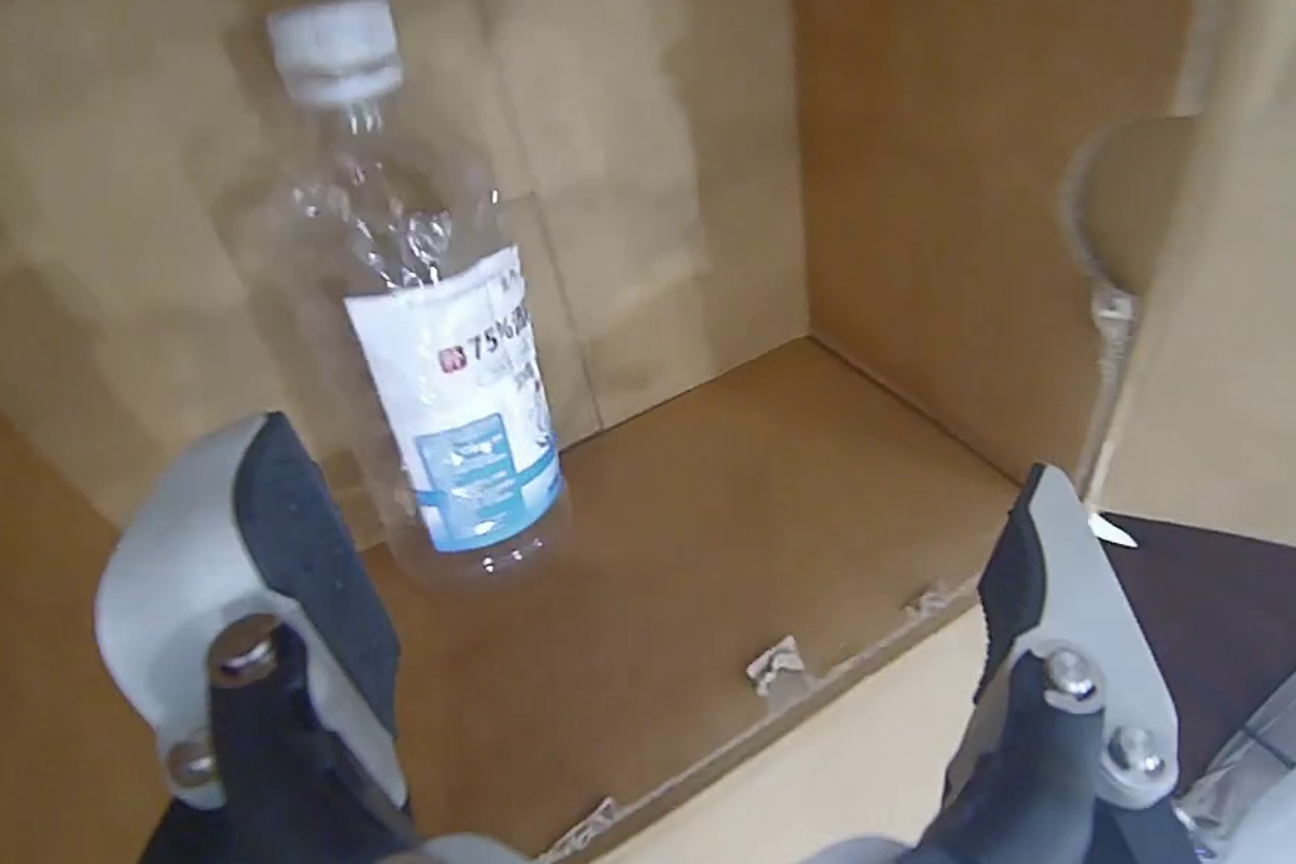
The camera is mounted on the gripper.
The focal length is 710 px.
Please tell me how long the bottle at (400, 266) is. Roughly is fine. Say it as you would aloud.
nineteen centimetres
